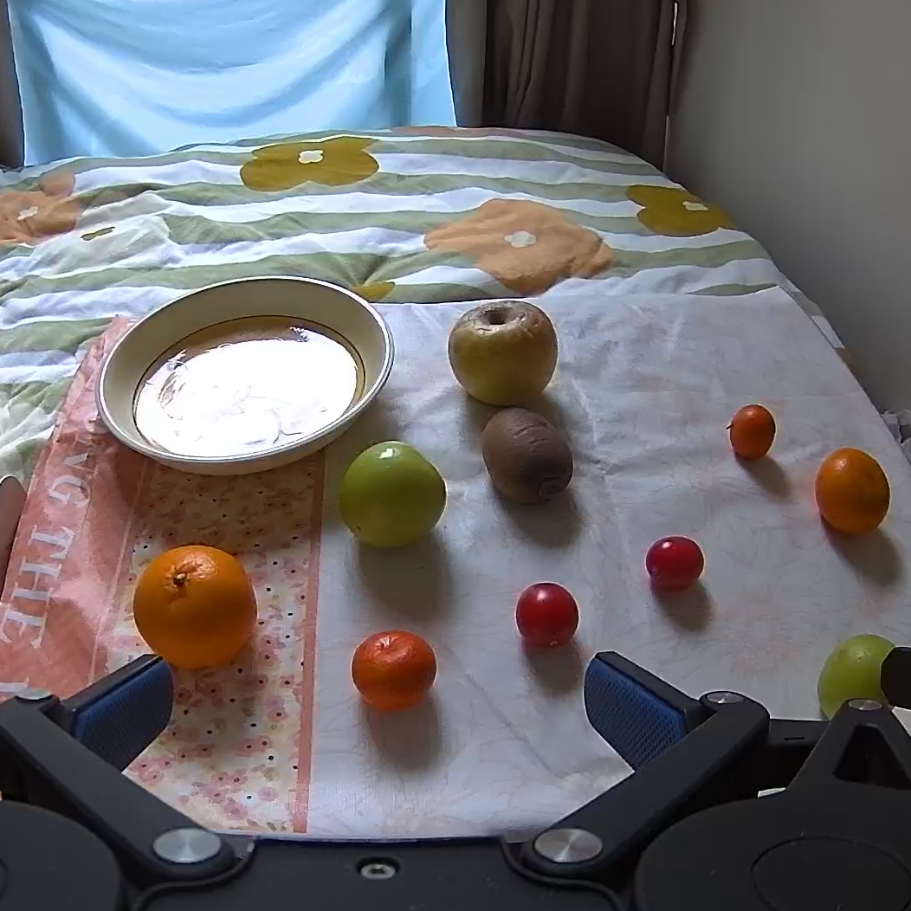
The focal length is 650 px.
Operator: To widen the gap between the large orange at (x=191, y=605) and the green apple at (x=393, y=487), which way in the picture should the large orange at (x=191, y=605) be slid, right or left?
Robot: left
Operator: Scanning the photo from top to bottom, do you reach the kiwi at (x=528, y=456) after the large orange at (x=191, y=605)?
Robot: no
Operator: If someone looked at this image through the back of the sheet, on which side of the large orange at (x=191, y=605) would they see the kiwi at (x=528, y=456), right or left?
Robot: left
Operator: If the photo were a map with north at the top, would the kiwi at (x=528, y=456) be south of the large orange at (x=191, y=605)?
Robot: no
